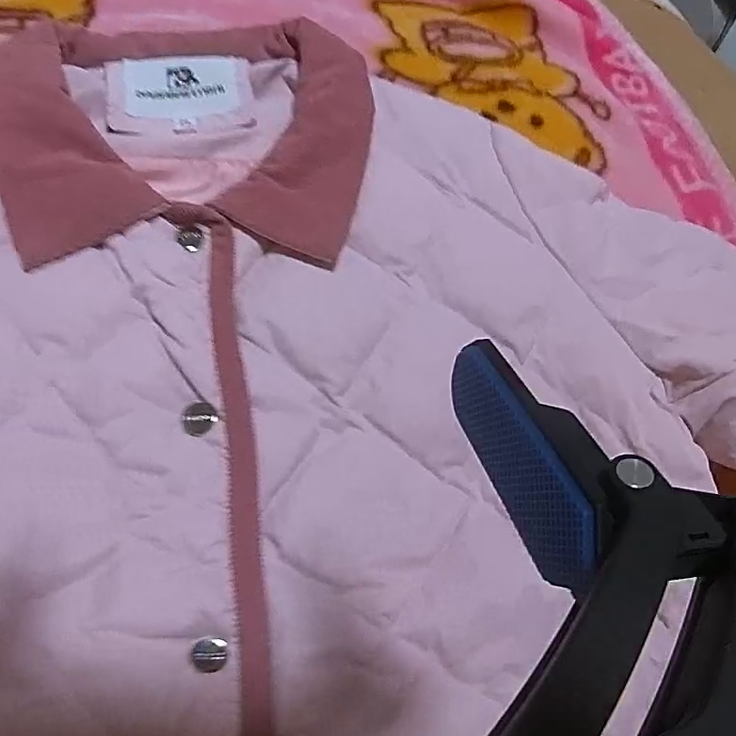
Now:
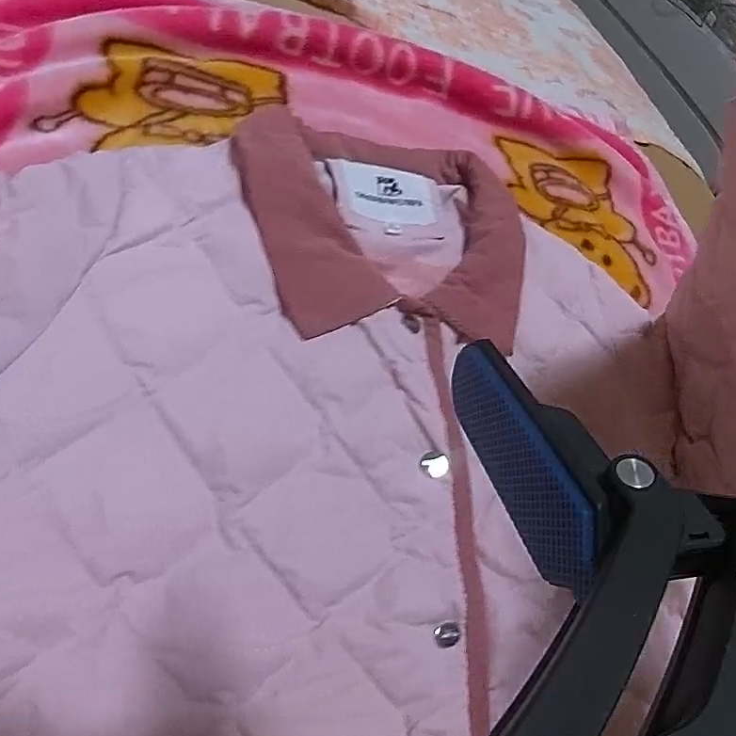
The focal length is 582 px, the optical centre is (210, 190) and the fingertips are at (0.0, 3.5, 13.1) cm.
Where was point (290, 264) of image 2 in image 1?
[17, 187]
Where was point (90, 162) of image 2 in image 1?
out of view
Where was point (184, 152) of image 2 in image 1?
out of view
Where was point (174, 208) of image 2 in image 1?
out of view
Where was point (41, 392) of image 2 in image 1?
out of view
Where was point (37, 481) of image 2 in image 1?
out of view
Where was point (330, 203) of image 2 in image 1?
[84, 111]
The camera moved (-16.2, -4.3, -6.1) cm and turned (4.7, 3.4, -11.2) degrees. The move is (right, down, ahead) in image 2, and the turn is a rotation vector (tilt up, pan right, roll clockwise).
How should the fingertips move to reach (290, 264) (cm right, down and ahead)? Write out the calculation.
In image 1: (17, 187)
Lens distortion: small
With the camera's turn undone = (17, 187) rotated by (-4.7, -3.4, 11.2) degrees = (-22, 193)
Disparity in x = -22 − 290 = -312 px
Pixels from centre = -22 − 210 = -232 px
Depth = (focal length × move right − pixels from centre × move ahead) ÷ disparity = (582 × (-16.2) − (-232) × (-6.1)) ÷ (-312) = (-9428.4 − 1415.2) ÷ (-312) = -10843.6 ÷ (-312) = 34.8 cm
Right of the camera = (x − centre x) × depth ÷ focal length = (290 − 210) × 34.8 ÷ 582 = 4.8 cm
Down from the camera = (y − centre y) × depth ÷ focal length = (264 − 190) × 34.8 ÷ 582 = 4.4 cm
Offset = (right, down, depth) − fingertips = (4.8, 4.4, 34.8) − (0.0, 3.5, 13.1) = (4.8, 0.9, 21.7) cm
Is that point where the fingertips would close? no
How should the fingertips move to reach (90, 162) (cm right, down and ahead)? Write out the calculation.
In image 1: out of view, so can't triangulate
Estimated depth ≈ 36.2 cm
Right of the camera = (x − centre x) × depth ÷ focal length = (90 − 210) × 36.2 ÷ 582 = -7.5 cm
Down from the camera = (y − centre y) × depth ÷ focal length = (162 − 190) × 36.2 ÷ 582 = -1.7 cm
Offset = (right, down, depth) − fingertips = (-7.5, -1.7, 36.2) − (0.0, 3.5, 13.1) = (-7.5, -5.2, 23.1) cm
Is that point where the fingertips would close? no
